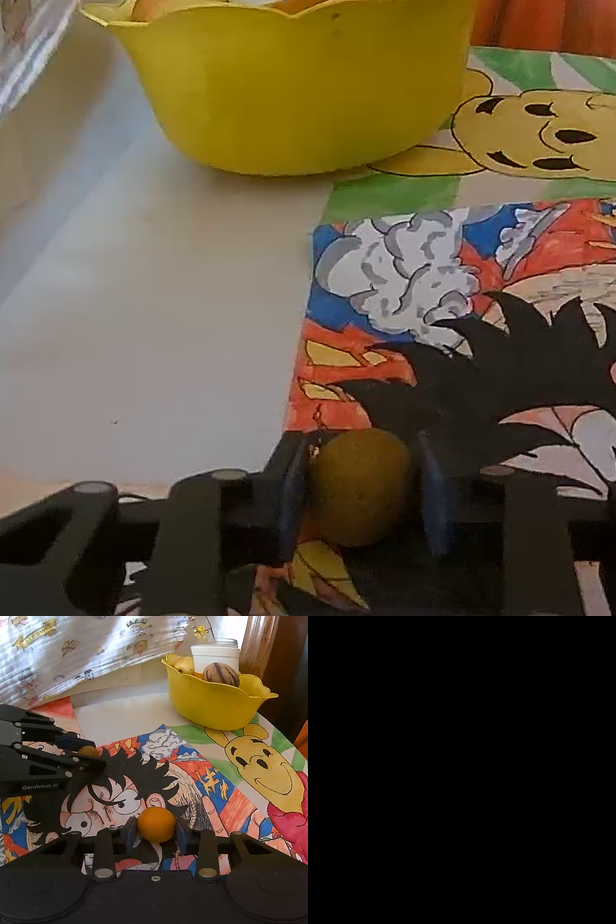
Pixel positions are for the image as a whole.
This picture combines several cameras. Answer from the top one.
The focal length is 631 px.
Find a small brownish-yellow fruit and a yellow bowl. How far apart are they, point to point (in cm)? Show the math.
Small brownish-yellow fruit: at (362, 483), depth ≈ 13.8 cm
Yellow bowl: at (306, 89), depth ≈ 25.6 cm
Gap in the image plane ≈ 13.2 cm
Depth gap = 25.6 − 13.8 = 11.8 cm
Total distance = √(gap in the image plane² + depth gap²) = √(13.2² + 11.8²) = 17.7 cm
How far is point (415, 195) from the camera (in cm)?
29.0
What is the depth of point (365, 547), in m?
0.149
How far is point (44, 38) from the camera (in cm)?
23.7
